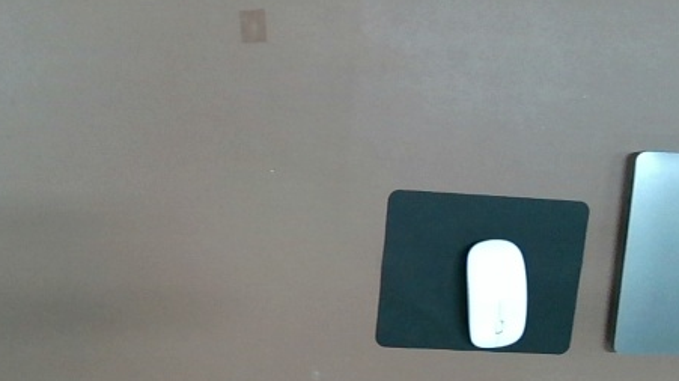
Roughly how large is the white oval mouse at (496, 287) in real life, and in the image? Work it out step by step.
Physical size ≈ 11.1 cm
Edge pixels: (496, 240), (496, 347)
Size in pixels = 347 - 240 = 107 px
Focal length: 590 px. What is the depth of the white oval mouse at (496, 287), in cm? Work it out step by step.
Depth = focal length * physical size / size in pixels = 590 * 11.1 / 107 = 61.2 cm
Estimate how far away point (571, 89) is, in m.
0.570
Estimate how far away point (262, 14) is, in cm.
54.2
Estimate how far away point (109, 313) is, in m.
0.584
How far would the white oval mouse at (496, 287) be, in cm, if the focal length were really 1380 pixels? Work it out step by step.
Depth = focal length * physical size / size in pixels = 1380 * 11.1 / 107 = 143.2 cm
